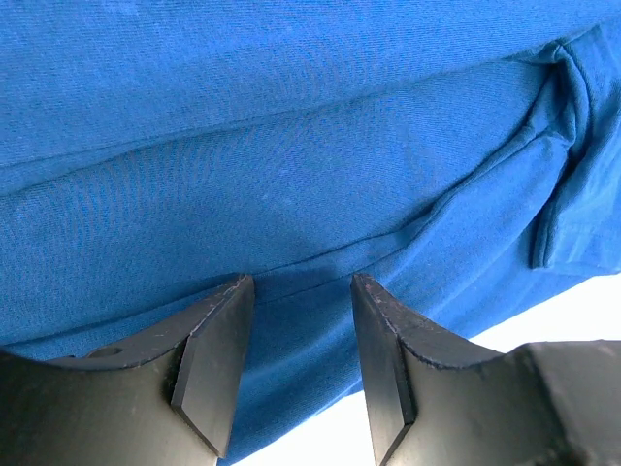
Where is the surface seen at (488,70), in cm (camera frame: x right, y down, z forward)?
(7.5, -7.2, 16.2)

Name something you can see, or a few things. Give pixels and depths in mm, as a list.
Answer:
- blue cloth (291,147): 131 mm

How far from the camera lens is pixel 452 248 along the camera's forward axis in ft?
0.571

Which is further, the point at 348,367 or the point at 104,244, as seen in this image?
the point at 348,367

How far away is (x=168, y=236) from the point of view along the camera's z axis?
12.3cm

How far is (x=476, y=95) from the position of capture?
0.163m

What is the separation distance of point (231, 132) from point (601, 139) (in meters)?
0.176

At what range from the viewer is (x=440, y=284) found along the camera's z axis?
174mm

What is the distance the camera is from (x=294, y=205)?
136 mm

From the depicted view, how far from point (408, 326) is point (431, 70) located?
0.293 feet

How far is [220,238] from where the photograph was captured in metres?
0.131

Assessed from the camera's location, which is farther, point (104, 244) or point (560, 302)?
point (560, 302)

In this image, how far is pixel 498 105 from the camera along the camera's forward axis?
16.9 centimetres

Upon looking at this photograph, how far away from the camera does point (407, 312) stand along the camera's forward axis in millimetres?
99

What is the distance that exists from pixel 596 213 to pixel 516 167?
7.1 cm

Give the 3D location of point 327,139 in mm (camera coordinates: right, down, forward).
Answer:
(5, -35, 136)
